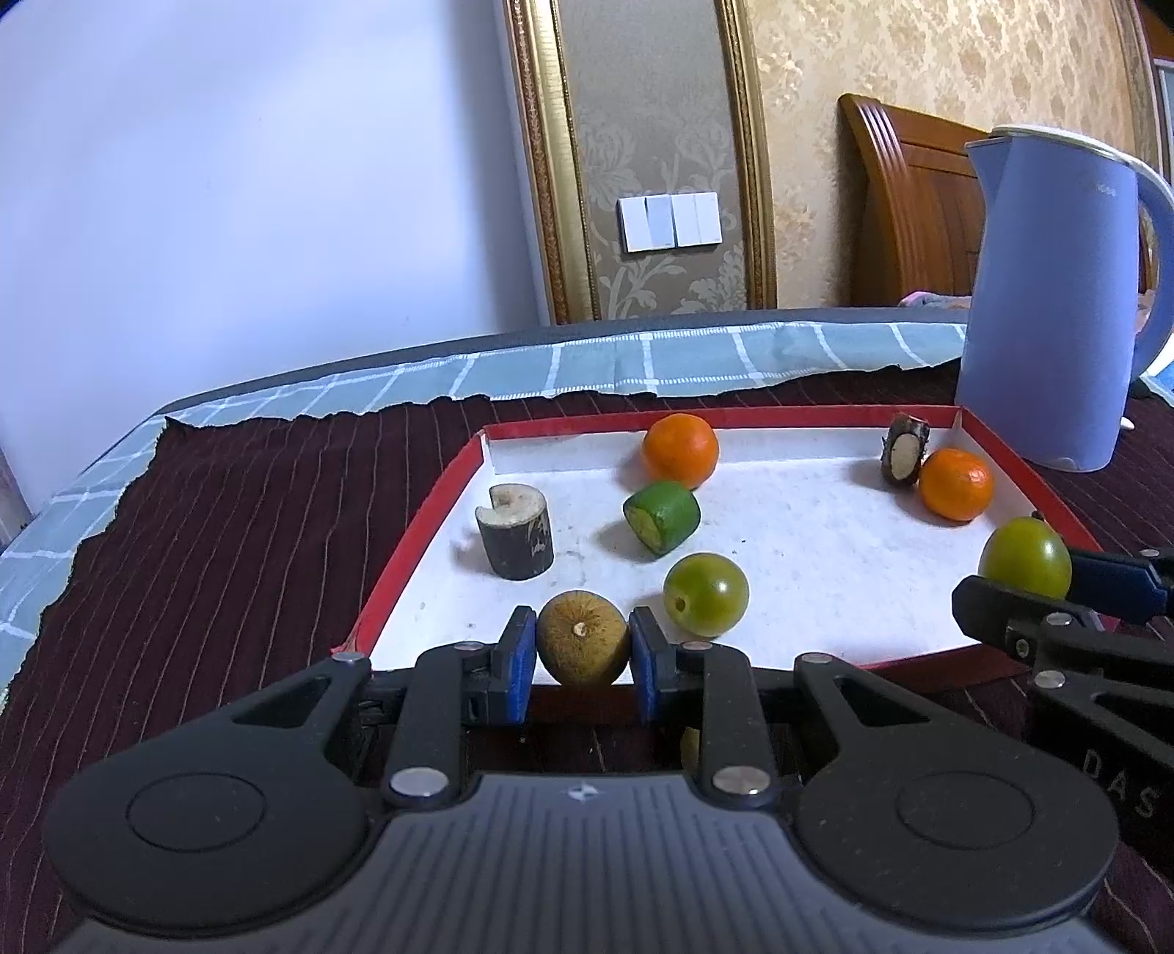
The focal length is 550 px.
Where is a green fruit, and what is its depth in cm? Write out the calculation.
Pixel: (706, 591)
Opposite edges: (676, 623), (735, 564)
Size in the image = sqrt((735 - 676)^2 + (623 - 564)^2) = 83 px
Physical size ≈ 3.3 cm
Depth = focal length * physical size / size in the image = 550 * 3.3 / 83 = 21.9 cm
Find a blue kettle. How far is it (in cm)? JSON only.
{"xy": [1033, 382], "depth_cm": 27.4}
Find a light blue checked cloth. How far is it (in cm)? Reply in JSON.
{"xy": [679, 362], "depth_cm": 49.1}
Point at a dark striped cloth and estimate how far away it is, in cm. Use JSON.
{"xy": [238, 561], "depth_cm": 30.4}
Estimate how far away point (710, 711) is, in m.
0.079
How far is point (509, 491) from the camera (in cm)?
26.5
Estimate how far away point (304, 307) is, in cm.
82.5
